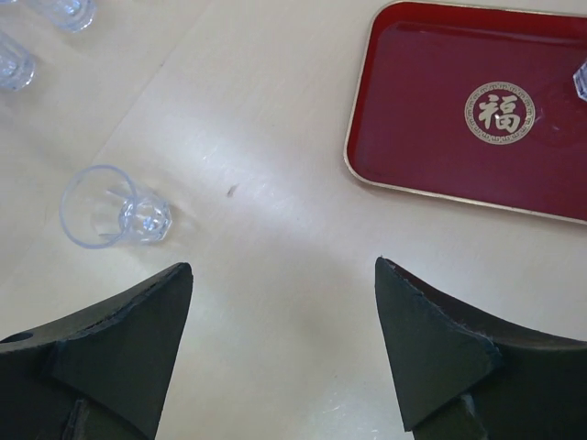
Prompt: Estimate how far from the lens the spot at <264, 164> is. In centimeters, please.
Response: about 32.4 cm

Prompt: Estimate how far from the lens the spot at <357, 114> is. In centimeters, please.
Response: about 31.1 cm

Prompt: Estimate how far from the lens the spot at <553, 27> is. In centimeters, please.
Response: about 29.6 cm

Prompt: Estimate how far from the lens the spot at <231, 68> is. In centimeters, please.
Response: about 34.4 cm

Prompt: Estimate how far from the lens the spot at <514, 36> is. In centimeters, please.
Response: about 30.5 cm

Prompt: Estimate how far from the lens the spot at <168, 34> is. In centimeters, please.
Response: about 36.0 cm

